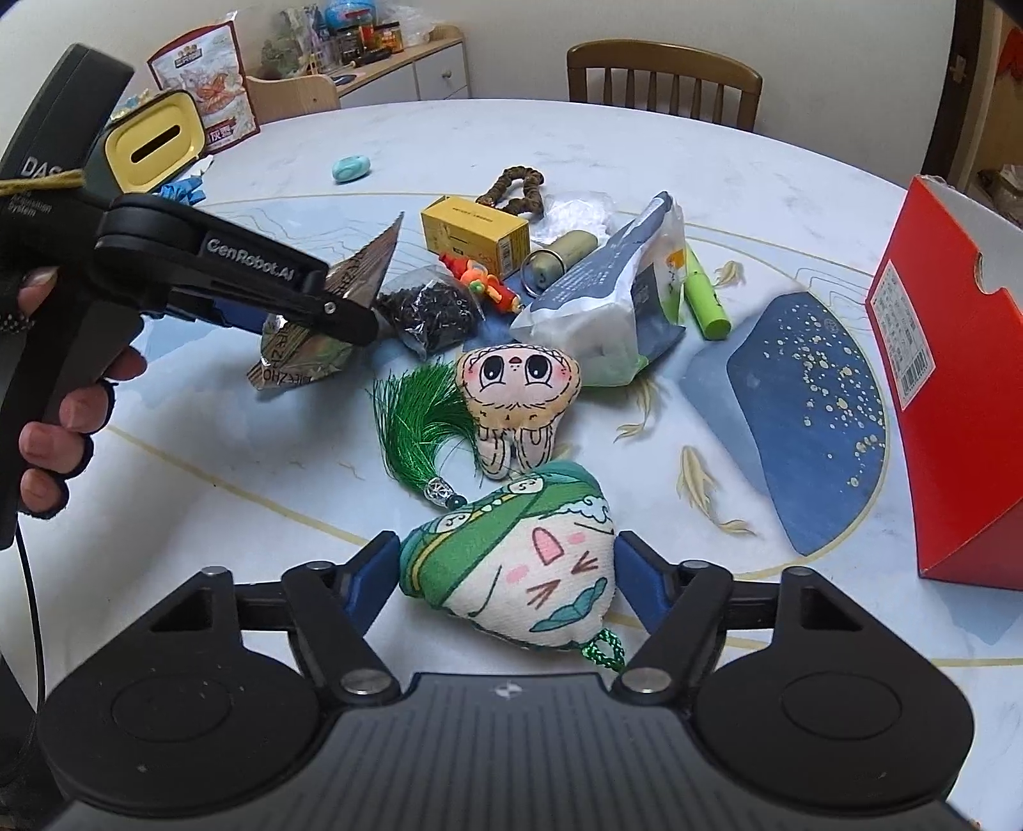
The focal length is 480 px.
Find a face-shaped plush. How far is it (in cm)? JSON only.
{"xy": [518, 390], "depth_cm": 19.0}
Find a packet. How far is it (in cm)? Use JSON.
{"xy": [301, 358], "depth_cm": 20.7}
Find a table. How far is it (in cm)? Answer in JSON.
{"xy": [192, 486], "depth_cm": 21.1}
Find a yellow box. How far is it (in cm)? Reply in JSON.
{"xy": [477, 234], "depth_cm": 27.0}
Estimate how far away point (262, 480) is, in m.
0.211
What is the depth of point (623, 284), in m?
0.181
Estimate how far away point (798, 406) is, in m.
0.215
